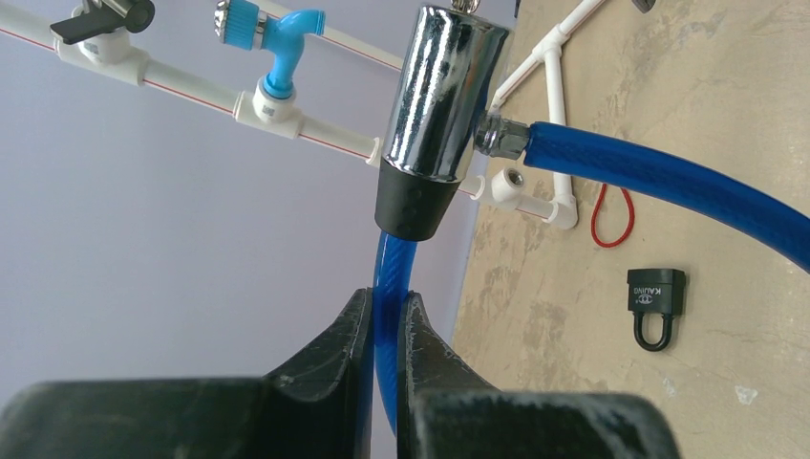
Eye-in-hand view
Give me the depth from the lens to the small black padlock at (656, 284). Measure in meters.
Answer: Measured from the camera, the small black padlock at (656, 284) is 0.435m away.
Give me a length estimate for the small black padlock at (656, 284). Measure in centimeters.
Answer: The actual length of the small black padlock at (656, 284) is close to 8.7cm.
